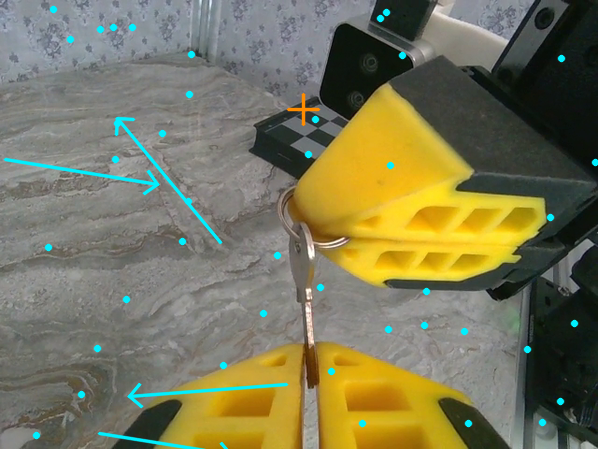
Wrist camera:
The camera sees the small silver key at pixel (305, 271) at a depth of 8.9 cm.
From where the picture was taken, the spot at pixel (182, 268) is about 34.1 cm away.
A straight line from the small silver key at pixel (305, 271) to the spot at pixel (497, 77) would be 9.8 cm long.
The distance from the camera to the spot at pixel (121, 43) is 64.3 cm.
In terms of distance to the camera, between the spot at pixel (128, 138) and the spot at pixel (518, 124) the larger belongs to the spot at pixel (128, 138).
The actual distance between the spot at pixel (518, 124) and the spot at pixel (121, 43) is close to 73.1 cm.
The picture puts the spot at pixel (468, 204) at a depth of 8.3 cm.
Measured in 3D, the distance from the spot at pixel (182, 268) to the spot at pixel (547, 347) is 37.4 cm.
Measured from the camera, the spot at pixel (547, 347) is 37.3 cm away.
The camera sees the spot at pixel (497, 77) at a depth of 12.5 cm.
